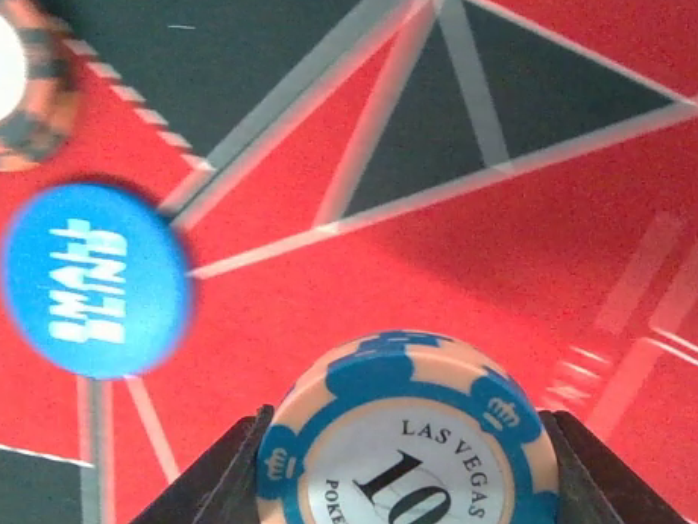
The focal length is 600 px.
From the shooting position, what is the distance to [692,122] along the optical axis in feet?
0.38

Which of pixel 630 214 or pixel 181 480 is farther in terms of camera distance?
pixel 630 214

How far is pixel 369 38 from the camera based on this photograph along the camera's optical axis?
12.6 cm

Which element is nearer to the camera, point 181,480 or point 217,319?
point 181,480

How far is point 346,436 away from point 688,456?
99 mm

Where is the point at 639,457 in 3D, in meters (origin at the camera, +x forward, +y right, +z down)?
(0.134, 0.067, 0.045)

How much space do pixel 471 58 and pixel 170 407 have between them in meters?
0.11

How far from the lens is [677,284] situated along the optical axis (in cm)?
12.4

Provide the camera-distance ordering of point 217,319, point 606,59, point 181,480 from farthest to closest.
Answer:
point 217,319
point 606,59
point 181,480

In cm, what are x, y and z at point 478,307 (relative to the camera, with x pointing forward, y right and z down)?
(13.4, 3.0, 1.0)

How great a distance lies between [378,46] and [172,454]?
11.4 centimetres

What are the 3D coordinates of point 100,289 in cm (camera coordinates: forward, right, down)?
(14.7, -5.9, 0.6)

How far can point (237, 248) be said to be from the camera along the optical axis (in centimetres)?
14.2

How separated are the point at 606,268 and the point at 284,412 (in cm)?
8.4

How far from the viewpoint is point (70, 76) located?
0.14 metres

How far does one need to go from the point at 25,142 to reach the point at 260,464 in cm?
10.1

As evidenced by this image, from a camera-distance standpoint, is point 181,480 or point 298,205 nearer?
point 181,480

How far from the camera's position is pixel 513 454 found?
0.243 ft

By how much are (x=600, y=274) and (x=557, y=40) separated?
5.1cm

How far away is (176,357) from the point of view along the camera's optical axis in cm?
15.1

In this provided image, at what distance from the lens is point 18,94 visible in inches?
5.24

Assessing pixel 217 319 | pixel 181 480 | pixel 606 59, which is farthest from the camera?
pixel 217 319

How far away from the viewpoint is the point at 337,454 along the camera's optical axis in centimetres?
7.7
